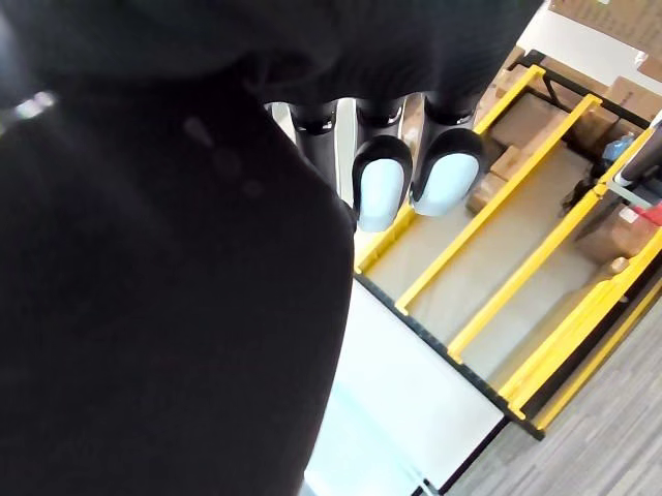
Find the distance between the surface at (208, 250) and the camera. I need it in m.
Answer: 0.06 m
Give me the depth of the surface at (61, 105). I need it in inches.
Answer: 2 in
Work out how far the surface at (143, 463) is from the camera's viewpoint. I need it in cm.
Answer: 4 cm
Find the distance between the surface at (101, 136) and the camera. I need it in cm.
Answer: 5 cm
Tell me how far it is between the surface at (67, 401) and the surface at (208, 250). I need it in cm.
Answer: 3 cm
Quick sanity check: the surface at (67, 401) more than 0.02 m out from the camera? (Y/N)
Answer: Y
